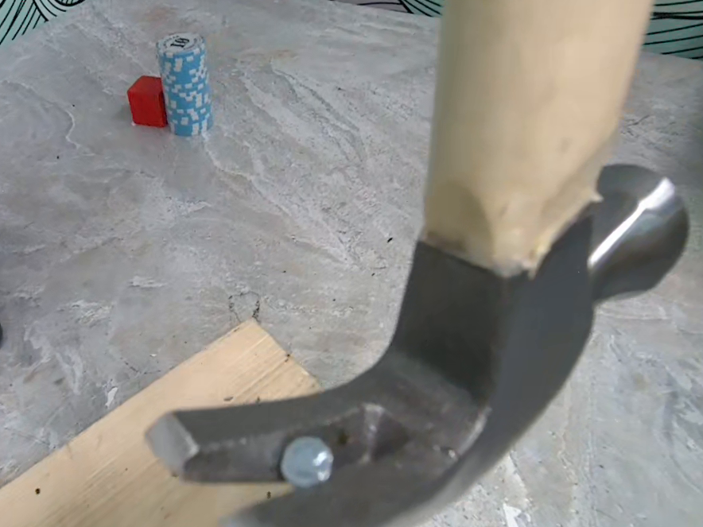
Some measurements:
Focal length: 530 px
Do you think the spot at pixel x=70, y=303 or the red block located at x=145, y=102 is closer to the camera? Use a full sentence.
Looking at the spot at pixel x=70, y=303 and the red block located at x=145, y=102, what sits nearer the lens is the spot at pixel x=70, y=303.
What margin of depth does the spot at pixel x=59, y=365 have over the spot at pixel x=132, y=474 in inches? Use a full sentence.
Subtracting the depth of the spot at pixel x=132, y=474 from that of the spot at pixel x=59, y=365 gives 3.1 inches.
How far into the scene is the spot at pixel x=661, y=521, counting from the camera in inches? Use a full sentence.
The spot at pixel x=661, y=521 sits 10.2 inches from the camera.
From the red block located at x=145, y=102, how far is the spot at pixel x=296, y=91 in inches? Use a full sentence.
In the real scene, the red block located at x=145, y=102 and the spot at pixel x=296, y=91 are separated by 5.7 inches, point to point.
